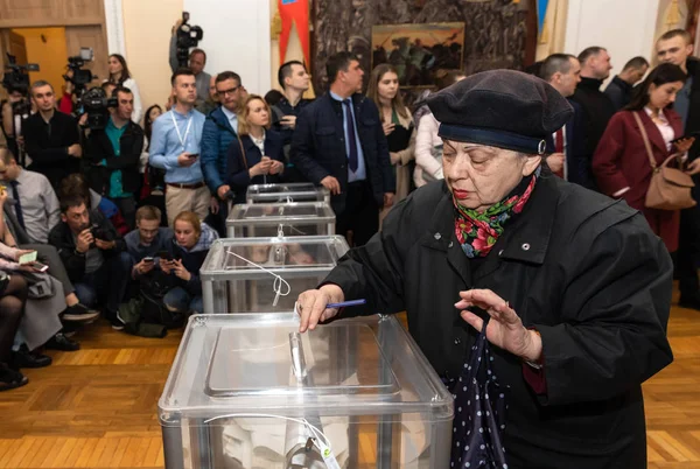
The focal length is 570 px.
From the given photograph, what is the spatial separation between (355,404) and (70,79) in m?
4.70

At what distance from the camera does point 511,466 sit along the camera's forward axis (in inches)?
44.2

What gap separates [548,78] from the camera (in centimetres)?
321

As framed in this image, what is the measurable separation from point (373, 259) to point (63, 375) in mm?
2313

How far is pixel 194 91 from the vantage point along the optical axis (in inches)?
149

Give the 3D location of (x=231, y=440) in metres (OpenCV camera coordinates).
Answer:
(-0.18, 0.31, 0.85)

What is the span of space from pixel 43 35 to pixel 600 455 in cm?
729

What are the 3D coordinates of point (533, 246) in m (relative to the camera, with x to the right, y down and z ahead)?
(0.32, 0.02, 1.00)

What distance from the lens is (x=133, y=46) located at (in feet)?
19.9

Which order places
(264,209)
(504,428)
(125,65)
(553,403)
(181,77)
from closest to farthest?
(553,403)
(504,428)
(264,209)
(181,77)
(125,65)

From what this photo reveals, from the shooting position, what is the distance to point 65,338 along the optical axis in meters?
3.21

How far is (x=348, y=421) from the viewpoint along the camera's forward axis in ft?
2.73

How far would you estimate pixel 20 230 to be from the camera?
3215mm

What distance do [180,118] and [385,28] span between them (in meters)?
3.10

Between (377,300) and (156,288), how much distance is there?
100 inches

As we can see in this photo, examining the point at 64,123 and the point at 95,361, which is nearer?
the point at 95,361

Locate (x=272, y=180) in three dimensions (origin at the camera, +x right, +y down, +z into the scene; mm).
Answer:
(-473, -331, 3502)

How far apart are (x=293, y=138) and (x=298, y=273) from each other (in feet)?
6.26

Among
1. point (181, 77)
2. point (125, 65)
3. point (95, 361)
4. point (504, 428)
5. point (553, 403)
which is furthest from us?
point (125, 65)

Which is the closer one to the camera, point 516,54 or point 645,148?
point 645,148

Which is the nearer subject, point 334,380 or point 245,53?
point 334,380

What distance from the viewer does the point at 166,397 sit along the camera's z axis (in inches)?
31.7

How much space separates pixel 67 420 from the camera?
2.45 meters
